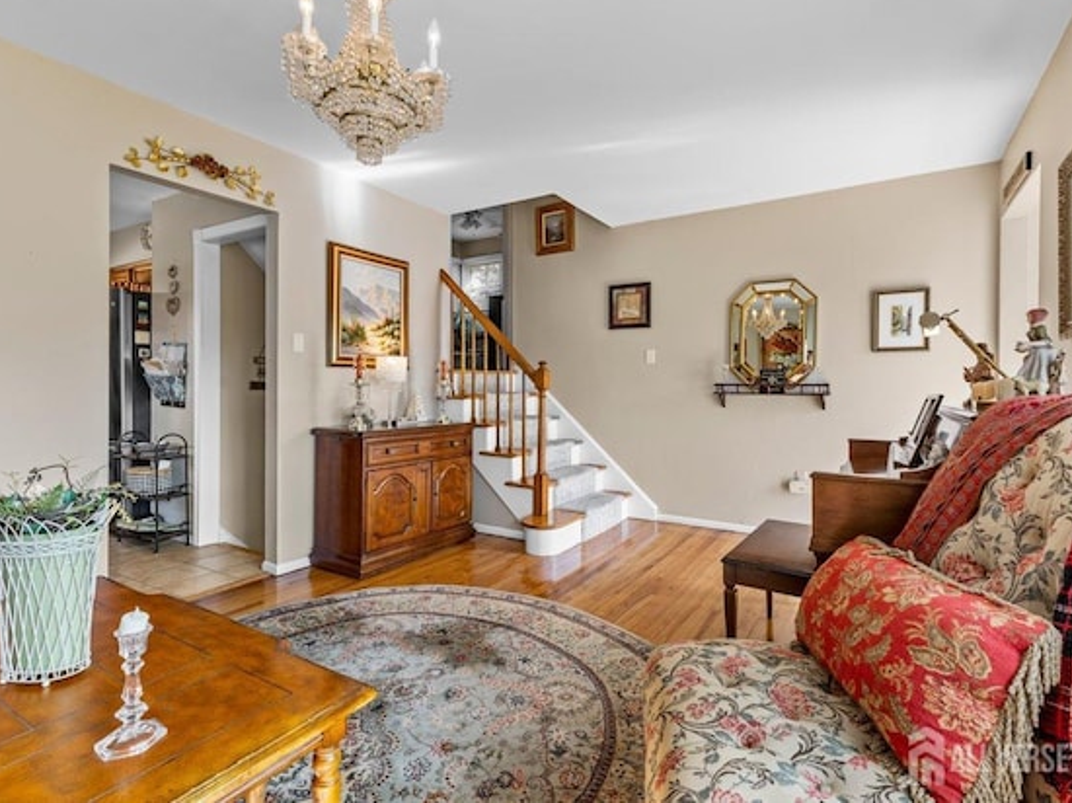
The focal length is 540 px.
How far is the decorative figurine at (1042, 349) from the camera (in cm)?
182.5
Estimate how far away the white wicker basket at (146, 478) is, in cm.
378.3
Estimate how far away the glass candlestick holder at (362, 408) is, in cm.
346.9
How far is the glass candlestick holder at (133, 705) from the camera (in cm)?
85.1
